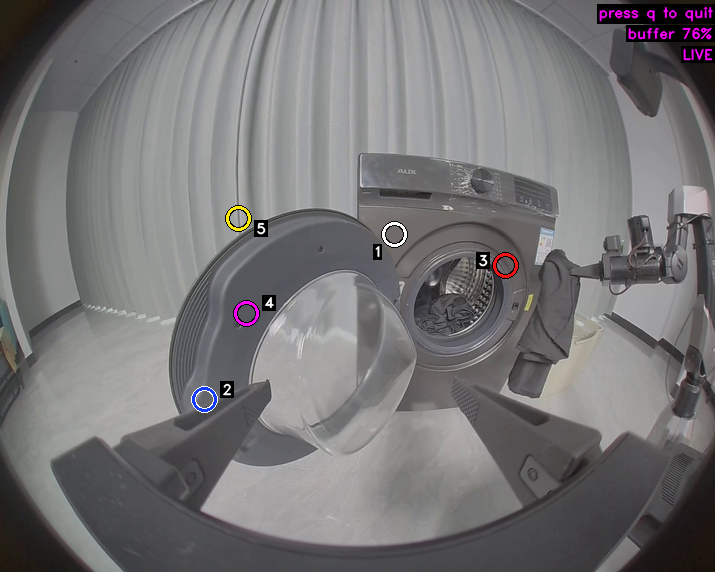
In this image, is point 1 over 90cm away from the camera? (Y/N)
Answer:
N
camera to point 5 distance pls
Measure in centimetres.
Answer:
around 90.0cm
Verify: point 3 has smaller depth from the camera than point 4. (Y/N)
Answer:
N
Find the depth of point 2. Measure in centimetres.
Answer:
around 14.5cm
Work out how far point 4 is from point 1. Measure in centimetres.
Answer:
around 36.9cm
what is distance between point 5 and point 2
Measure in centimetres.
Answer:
around 101.2cm
